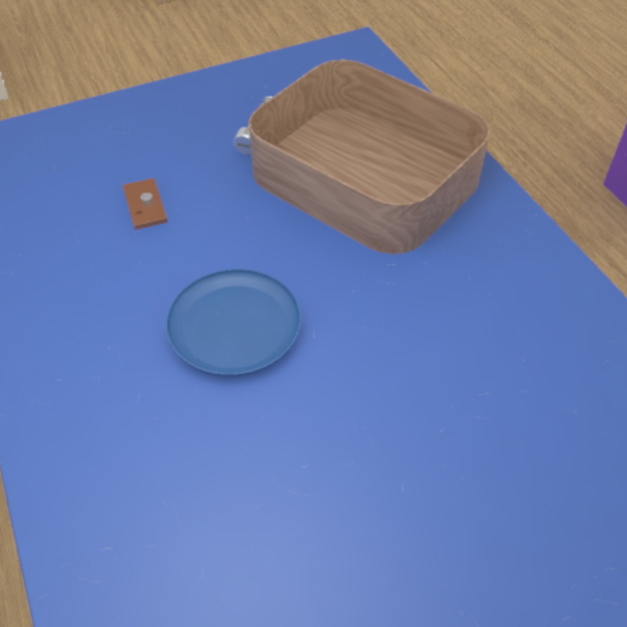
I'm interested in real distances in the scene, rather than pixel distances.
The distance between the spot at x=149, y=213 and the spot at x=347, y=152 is 31.4 centimetres.
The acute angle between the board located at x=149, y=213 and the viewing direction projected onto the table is 19 degrees.
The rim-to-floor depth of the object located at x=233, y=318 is 1.3 centimetres.
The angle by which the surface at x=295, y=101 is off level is 90 degrees.
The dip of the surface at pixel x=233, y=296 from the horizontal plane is 0 degrees.
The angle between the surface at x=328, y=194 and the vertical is 0 degrees.
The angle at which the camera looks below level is 51 degrees.
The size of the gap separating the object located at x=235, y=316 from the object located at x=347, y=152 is 13.0 centimetres.
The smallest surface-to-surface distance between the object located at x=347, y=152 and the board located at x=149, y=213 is 13.9 centimetres.
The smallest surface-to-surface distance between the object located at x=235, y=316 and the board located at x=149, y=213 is 12.9 centimetres.
